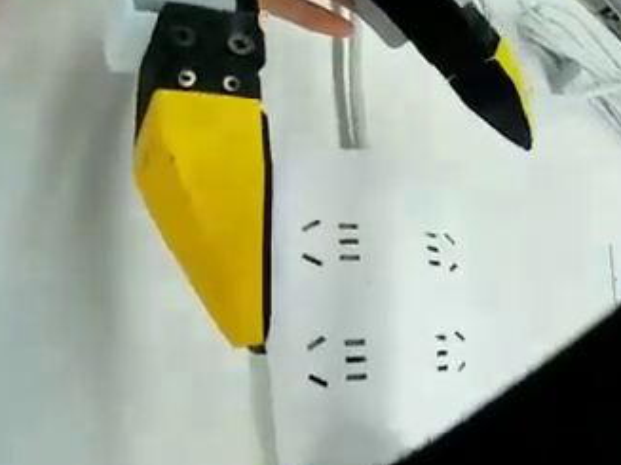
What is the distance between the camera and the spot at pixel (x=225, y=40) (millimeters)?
About 73 millimeters.
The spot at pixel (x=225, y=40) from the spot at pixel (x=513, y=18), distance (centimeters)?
approx 37.8 centimeters
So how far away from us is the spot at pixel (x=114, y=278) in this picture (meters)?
It's about 0.156 meters away.
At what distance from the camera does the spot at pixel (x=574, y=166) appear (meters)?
It's 0.289 meters away.
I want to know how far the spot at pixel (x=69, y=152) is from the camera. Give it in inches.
The spot at pixel (x=69, y=152) sits about 6.4 inches away.
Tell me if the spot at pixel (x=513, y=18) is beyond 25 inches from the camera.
no
